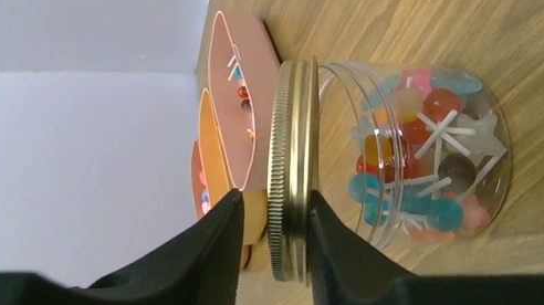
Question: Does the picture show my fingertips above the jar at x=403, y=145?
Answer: No.

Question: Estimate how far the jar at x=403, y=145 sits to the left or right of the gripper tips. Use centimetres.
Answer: Taken left-right from the claw, the jar at x=403, y=145 is located 4.6cm to the right.

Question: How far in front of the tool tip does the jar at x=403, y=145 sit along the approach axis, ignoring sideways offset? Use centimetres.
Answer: The jar at x=403, y=145 lies ahead of the gripper tips, along the gripper axis, by 1.8cm.

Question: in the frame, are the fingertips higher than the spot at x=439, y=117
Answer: No.

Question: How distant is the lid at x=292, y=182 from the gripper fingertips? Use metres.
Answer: Measured from the fingertips, the lid at x=292, y=182 is 0.024m away.

